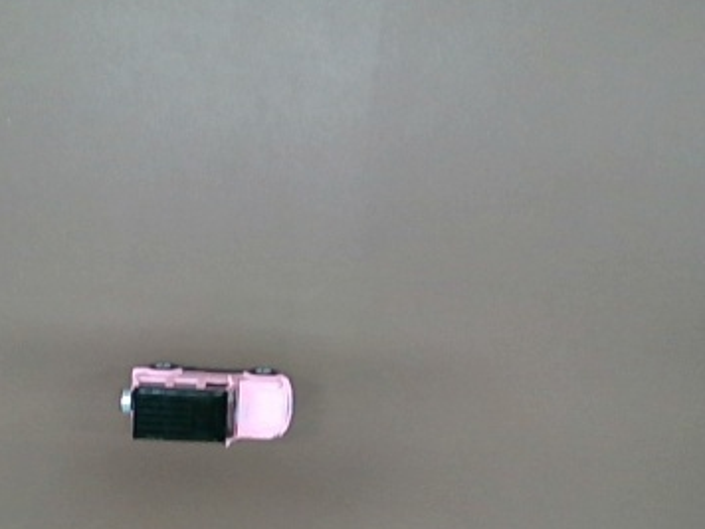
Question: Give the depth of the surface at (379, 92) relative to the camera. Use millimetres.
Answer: ~598mm.

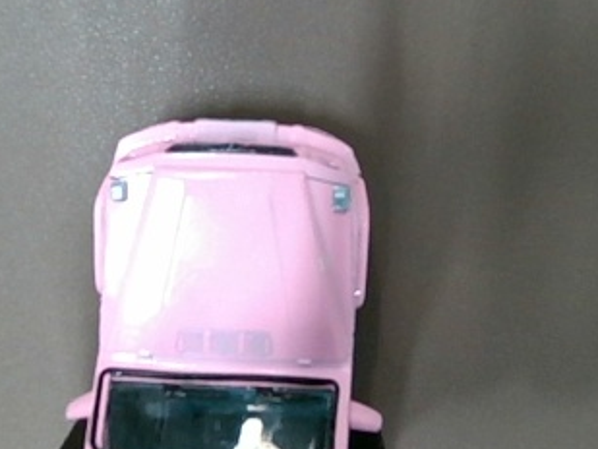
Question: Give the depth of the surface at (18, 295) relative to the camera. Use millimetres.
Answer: ~166mm.

